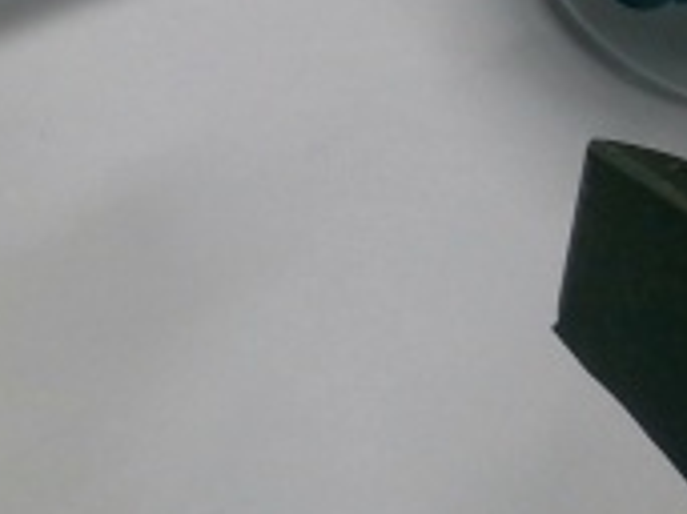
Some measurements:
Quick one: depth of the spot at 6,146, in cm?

21.9cm.

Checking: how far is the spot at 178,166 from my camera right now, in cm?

23.7cm.

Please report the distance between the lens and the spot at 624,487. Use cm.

24.4cm.

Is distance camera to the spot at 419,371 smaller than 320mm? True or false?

True.

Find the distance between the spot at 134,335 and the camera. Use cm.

21.1cm.

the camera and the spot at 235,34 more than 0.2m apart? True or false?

True.

